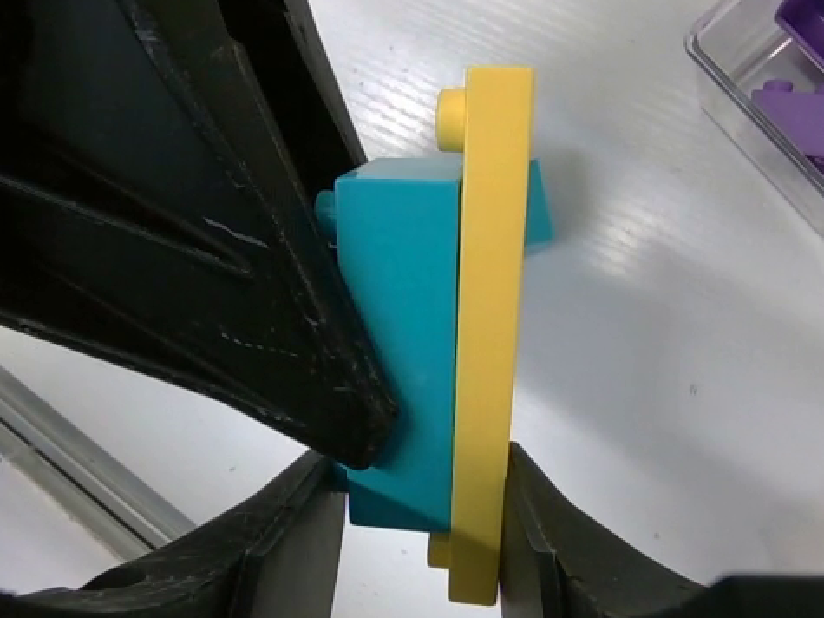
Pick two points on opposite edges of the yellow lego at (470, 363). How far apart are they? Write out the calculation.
Real size ≈ 9.3 cm
Endpoints: (457, 601), (487, 69)
Apparent size = √((487 − 457)² + (601 − 69)²) = 533 px
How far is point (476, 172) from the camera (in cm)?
10.7
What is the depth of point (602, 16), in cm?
27.0
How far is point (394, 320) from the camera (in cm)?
11.6
